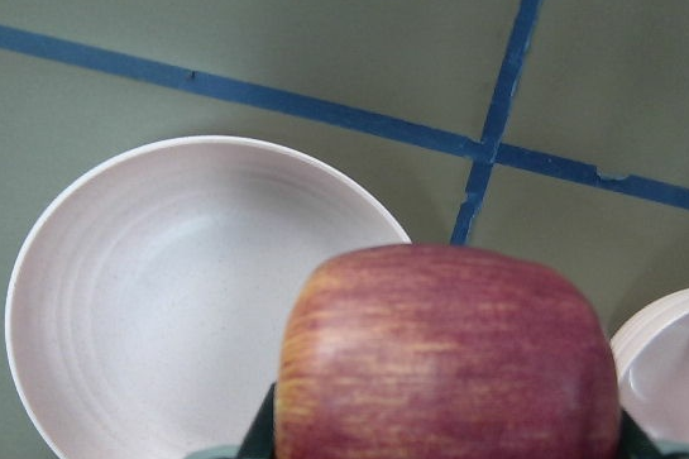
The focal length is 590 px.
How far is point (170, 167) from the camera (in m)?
0.254
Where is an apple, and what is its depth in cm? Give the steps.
Pixel: (446, 403)
Opposite edges: (276, 407), (618, 407)
Size in the image = 618 - 276 = 342 px
Actual size: about 7.2 cm
Distance = focal length * actual size / size in the image = 590 * 7.2 / 342 = 12.4 cm
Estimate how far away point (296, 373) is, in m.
0.131
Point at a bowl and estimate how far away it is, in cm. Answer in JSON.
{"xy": [157, 280], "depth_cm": 28.3}
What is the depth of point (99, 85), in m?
0.262
